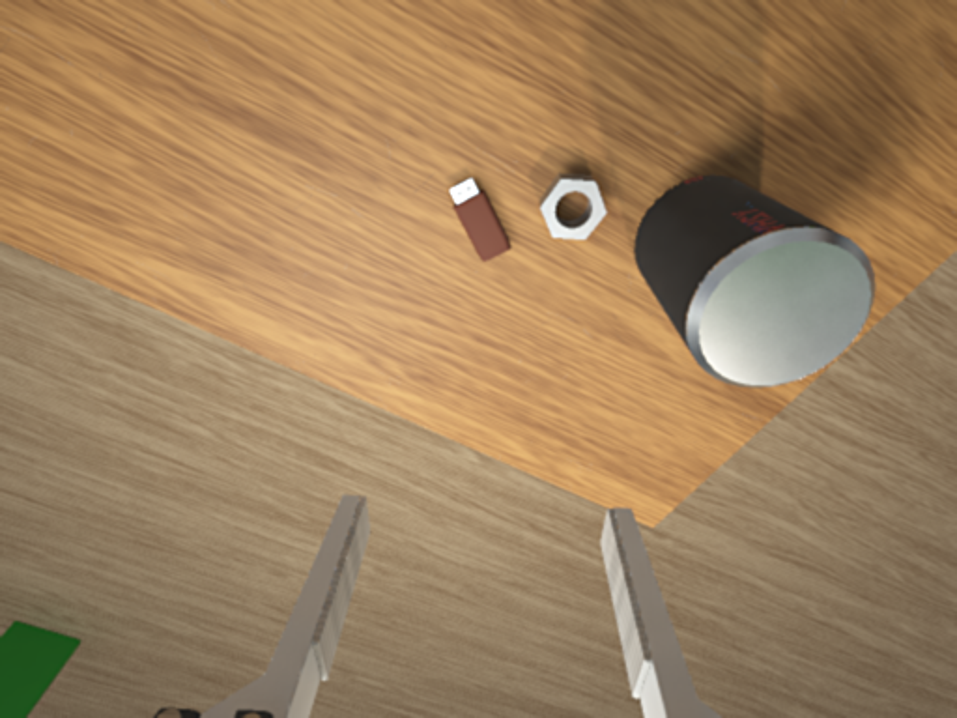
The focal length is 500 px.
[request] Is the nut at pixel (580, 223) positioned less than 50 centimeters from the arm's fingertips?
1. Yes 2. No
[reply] 1.
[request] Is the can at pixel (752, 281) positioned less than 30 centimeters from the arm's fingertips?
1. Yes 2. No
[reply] 1.
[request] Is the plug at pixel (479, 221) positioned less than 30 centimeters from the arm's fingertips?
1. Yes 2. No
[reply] 1.
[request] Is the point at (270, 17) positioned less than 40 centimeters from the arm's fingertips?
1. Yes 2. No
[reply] 1.
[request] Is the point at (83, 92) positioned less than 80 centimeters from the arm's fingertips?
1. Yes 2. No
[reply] 1.
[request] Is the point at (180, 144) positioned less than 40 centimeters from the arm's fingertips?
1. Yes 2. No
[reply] 1.
